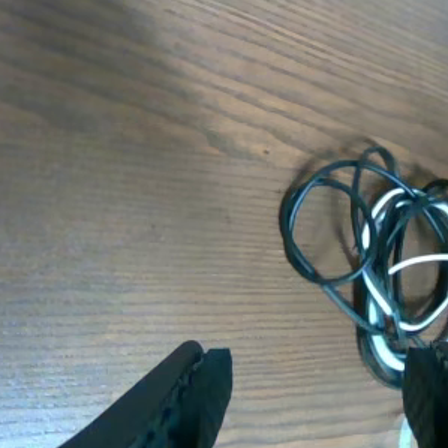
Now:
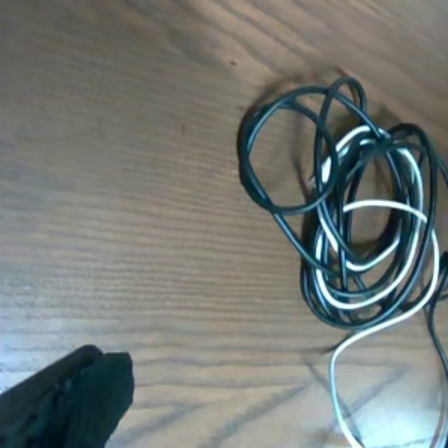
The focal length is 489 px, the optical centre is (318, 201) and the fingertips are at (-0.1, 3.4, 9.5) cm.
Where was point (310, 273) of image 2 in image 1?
[367, 339]
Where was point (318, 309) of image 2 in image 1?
[379, 374]
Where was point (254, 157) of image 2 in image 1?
[297, 235]
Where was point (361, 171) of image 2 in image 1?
[403, 231]
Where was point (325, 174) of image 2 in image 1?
[366, 241]
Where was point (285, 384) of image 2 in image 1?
out of view
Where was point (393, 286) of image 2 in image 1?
out of view
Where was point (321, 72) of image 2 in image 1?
[350, 145]
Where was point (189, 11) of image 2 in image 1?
[222, 114]
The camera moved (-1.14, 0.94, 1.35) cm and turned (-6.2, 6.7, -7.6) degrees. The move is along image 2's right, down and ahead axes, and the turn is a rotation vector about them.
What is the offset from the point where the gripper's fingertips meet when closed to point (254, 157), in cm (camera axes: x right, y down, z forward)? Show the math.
Same point in image 1: (297, 235)
Lens distortion: small
Corrected for the turn = (297, 235) rotated by (6.2, -6.7, 7.6) degrees = (238, 175)
Shift in y = 175 - 157 = 18 px
Pixels from centre = 175 - 201 = -26 px
Depth = (focal length * move down - pixels from centre * move ahead) / shift = (489 * 0.94 - (-26) * 1.35) / 18 = (459.66 - (-35.1)) / 18 = 494.76 / 18 = 27.5 cm
Right of the camera = (x - centre x) * depth / focal length = (254 - 318) * 27.5 / 489 = -3.6 cm
Down from the camera = (y - centre y) * depth / focal length = (157 - 201) * 27.5 / 489 = -2.5 cm
From the fingertips = (right, down, depth) - fingertips = (-3.6, -2.5, 27.5) - (-0.1, 3.4, 9.5) = (-3.5, -5.9, 18.0) cm
Between the fingers? no
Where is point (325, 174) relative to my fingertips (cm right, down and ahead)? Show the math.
Same point in image 1: (366, 241)
Lens distortion: small
Corrected for the turn = (366, 241) rotated by (6.2, -6.7, 7.6) degrees = (307, 190)
Shift in x = 307 - 325 = -18 px
Pixels from centre = 307 - 318 = -11 px
Depth = (focal length * move right - pixels from centre * move ahead) / shift = (489 * (-1.14) - (-11) * 1.35) / (-18) = (-557.46 - (-14.85)) / (-18) = -542.61 / (-18) = 30.1 cm
Right of the camera = (x - centre x) * depth / focal length = (325 - 318) * 30.1 / 489 = 0.4 cm
Down from the camera = (y - centre y) * depth / focal length = (174 - 201) * 30.1 / 489 = -1.7 cm
From the fingertips = (right, down, depth) - fingertips = (0.4, -1.7, 30.1) - (-0.1, 3.4, 9.5) = (0.5, -5.1, 20.6) cm
Between the fingers? no
